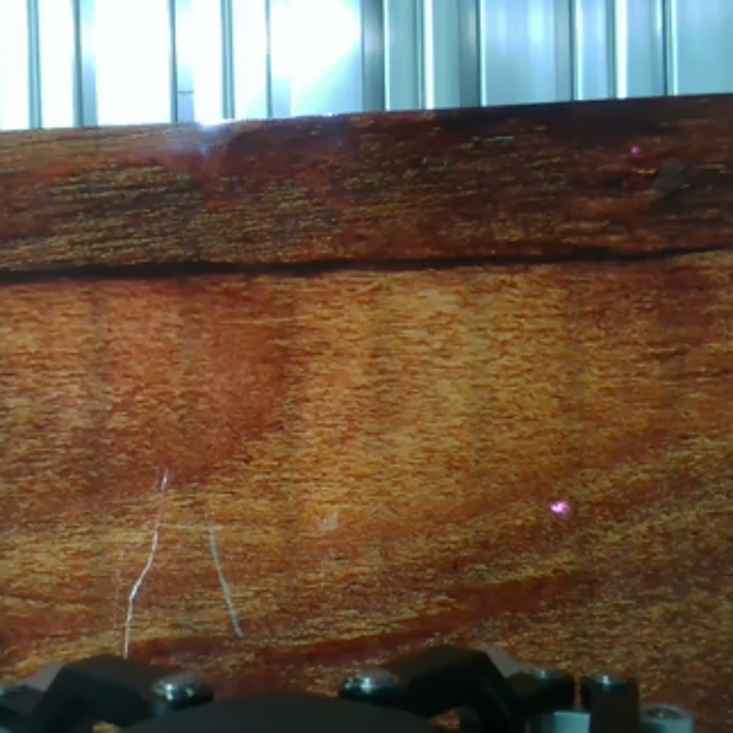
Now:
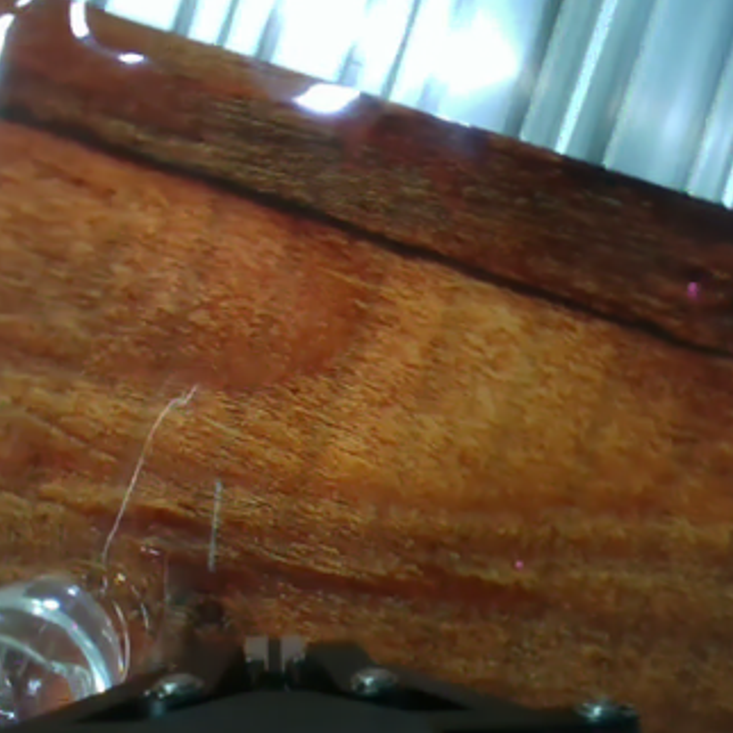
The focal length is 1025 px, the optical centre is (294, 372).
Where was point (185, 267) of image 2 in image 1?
[84, 374]
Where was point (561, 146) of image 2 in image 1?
[429, 100]
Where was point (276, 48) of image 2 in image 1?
[97, 109]
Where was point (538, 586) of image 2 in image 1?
[579, 564]
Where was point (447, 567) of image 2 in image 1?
[478, 583]
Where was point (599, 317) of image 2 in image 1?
[535, 262]
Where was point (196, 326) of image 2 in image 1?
[118, 432]
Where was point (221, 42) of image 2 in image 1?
[35, 123]
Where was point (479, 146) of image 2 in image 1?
[344, 133]
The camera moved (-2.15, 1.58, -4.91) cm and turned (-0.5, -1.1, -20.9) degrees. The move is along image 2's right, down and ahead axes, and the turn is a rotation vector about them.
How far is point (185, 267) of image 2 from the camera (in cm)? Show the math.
Match in image 1: (84, 374)
Lens distortion: small
Without the rotation = (84, 374) rotated by (0.5, 1.1, 20.9) degrees = (119, 294)
Parallax in x = 119 - 185 = -66 px
Pixels from centre = 119 - 294 = -175 px
Depth = (focal length * move right - pixels from centre * move ahead) / parallax = (1025 * (-2.15) - (-175) * (-4.91)) / (-66) = (-2203.75 - 859.25) / (-66) = -3063 / (-66) = 46.4 cm
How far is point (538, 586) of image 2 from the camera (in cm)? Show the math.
Match in image 1: (579, 564)
Lens distortion: small
Without the rotation = (579, 564) rotated by (0.5, 1.1, 20.9) degrees = (513, 649)
Parallax in y = 649 - 586 = 63 px
Pixels from centre = 649 - 372 = 277 px
Depth = (focal length * move down - pixels from centre * move ahead) / parallax = (1025 * 1.58 - 277 * (-4.91)) / 63 = (1619.5 - (-1360.07)) / 63 = 2979.57 / 63 = 47.3 cm
